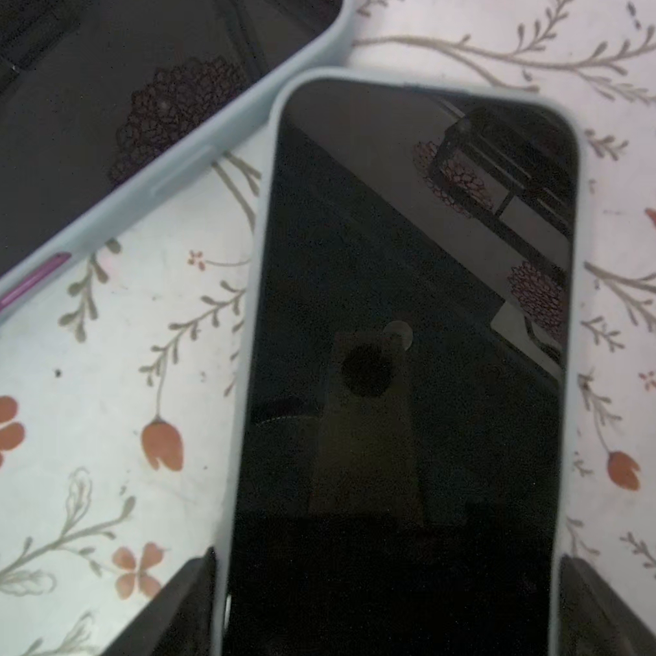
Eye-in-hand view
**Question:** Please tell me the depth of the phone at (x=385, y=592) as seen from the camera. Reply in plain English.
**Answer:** Around 93 millimeters.

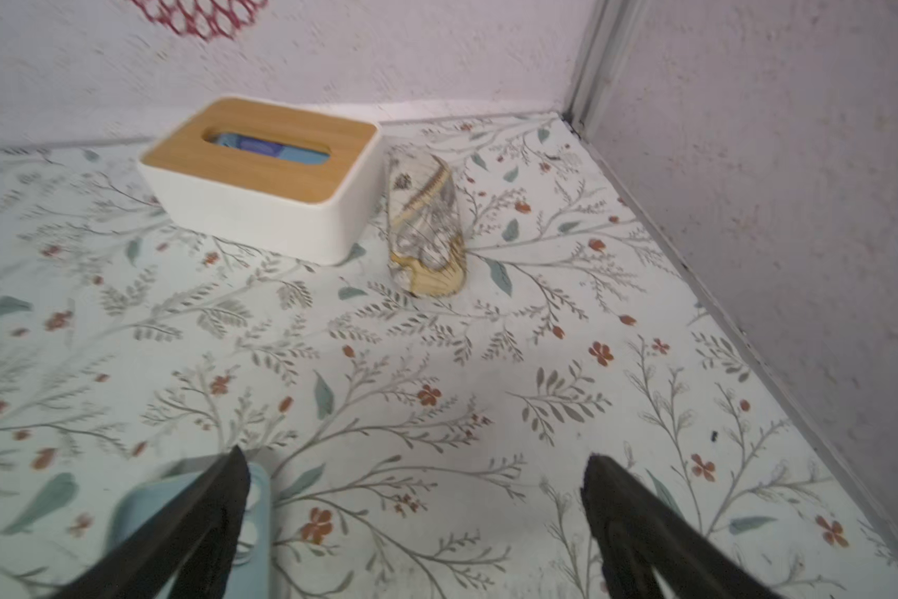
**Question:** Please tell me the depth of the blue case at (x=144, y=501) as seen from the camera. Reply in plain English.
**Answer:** Around 193 millimeters.

